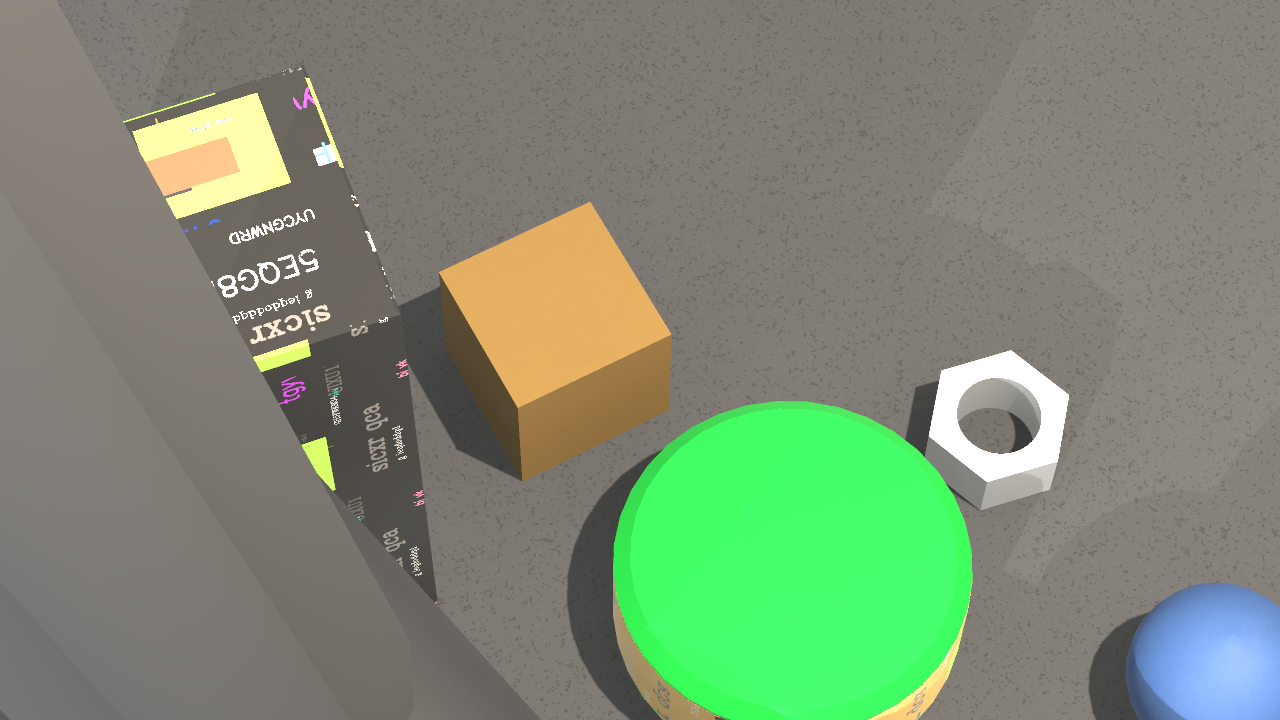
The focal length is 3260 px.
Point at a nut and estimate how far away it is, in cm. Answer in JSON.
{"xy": [1013, 396], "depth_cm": 81.6}
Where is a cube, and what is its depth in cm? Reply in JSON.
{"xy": [556, 340], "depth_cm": 78.5}
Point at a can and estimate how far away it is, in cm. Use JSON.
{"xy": [790, 570], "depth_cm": 76.6}
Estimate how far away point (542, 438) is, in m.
0.799
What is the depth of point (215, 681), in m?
0.511
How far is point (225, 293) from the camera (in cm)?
65.3
